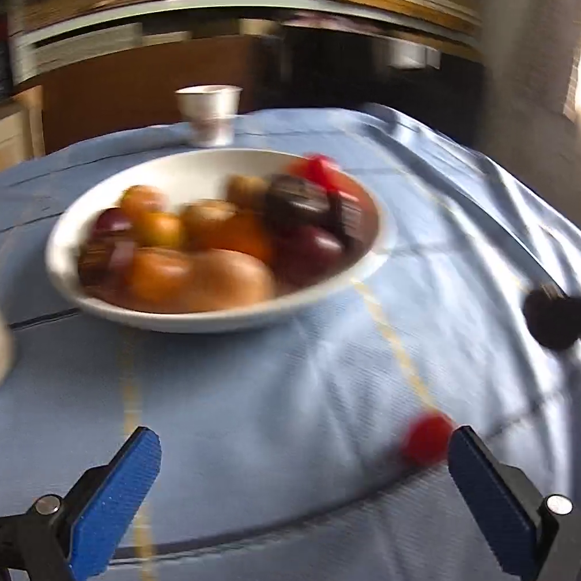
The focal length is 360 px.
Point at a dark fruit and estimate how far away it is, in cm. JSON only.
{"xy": [309, 253], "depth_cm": 21.0}
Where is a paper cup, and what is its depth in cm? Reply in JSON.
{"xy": [210, 107], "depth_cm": 38.6}
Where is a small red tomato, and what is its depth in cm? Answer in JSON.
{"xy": [425, 445], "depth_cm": 16.2}
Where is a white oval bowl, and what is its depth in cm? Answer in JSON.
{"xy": [194, 174], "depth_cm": 32.2}
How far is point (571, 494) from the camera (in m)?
0.14
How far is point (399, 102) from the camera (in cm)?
116.5
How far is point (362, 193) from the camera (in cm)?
28.5
